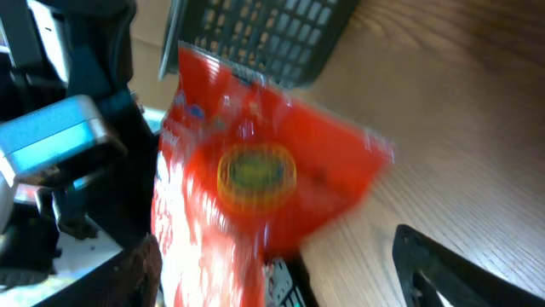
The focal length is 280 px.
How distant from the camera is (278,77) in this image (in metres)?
0.51

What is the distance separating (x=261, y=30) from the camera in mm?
437

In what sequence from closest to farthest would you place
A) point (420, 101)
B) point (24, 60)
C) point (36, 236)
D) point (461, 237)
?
point (24, 60) < point (461, 237) < point (420, 101) < point (36, 236)

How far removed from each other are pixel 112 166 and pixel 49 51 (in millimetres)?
95

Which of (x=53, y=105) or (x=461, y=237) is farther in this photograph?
(x=461, y=237)

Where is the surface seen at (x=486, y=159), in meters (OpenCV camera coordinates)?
(0.206, 0.006, 0.261)

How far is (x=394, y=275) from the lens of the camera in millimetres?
323

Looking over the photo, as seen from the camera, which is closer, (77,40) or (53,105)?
(53,105)

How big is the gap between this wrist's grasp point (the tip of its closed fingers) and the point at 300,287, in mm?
422

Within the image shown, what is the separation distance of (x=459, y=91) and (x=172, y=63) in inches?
15.16

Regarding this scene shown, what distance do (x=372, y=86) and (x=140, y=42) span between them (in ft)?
2.16

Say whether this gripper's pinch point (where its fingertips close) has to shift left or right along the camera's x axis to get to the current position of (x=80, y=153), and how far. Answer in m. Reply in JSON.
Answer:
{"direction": "left", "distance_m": 0.083}

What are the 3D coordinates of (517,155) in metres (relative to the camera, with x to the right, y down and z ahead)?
(0.218, 0.003, 0.241)

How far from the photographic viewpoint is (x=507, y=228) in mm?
237

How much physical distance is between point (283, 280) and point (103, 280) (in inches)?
18.05

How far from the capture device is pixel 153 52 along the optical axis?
31.17 inches

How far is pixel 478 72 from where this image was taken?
0.28m

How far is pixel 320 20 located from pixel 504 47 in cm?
27.2

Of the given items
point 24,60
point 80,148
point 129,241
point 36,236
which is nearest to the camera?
point 80,148

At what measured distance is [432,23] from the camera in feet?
1.11

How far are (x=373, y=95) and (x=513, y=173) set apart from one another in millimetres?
203

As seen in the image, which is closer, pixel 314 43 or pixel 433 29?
pixel 433 29

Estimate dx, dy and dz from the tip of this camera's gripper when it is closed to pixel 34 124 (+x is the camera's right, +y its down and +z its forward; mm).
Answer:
(-99, -47, 20)

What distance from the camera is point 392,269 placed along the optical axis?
0.33m

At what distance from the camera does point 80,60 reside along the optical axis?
174mm

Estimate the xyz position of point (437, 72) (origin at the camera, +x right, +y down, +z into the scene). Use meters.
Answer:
(0.196, -0.093, 0.321)

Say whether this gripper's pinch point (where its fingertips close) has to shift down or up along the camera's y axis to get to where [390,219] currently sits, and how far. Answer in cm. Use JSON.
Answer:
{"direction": "down", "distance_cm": 4.9}
